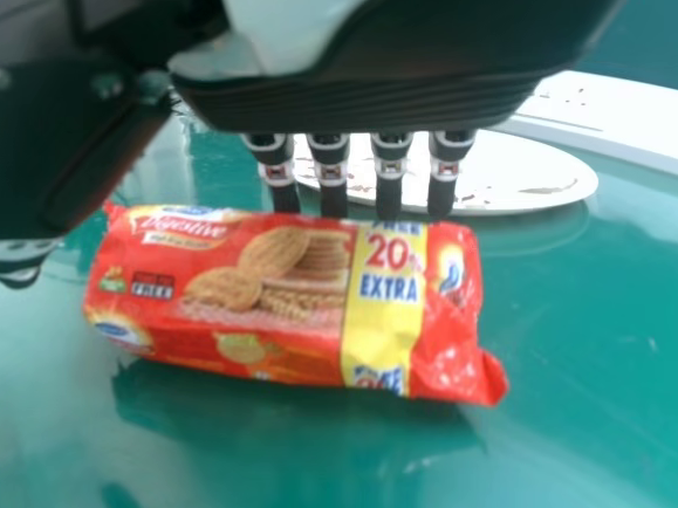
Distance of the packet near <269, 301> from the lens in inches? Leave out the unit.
4.8
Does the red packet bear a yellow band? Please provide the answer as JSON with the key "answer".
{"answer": "yes"}
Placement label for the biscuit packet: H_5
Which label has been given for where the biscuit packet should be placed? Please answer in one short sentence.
The biscuit packet should be placed at H_5.
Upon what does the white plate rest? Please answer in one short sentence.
The white plate rests on a glossy green surface.
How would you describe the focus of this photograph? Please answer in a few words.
Soft and somewhat blurry.
